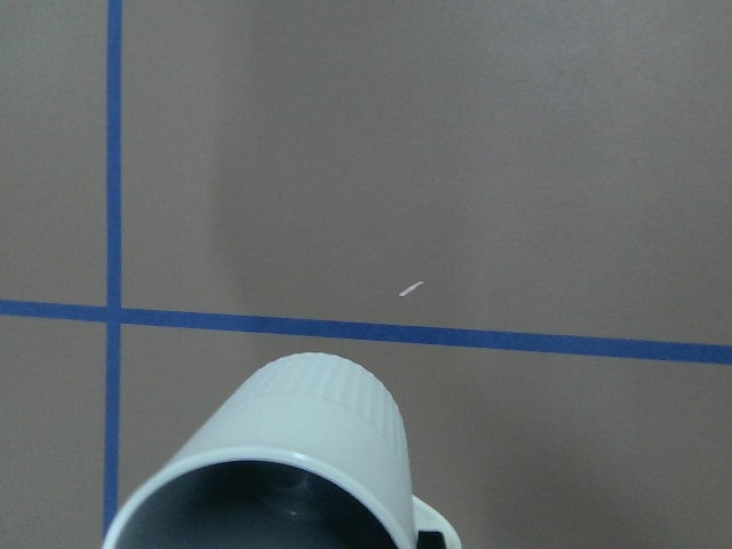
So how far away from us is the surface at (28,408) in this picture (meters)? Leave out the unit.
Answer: 0.347
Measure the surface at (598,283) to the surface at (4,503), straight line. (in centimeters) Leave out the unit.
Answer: 40.4
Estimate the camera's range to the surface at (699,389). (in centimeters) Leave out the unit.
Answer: 27.6
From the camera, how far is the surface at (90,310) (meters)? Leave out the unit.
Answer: 0.336
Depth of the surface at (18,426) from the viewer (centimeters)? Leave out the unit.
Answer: 34.9
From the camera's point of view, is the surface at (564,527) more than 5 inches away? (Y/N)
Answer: Y
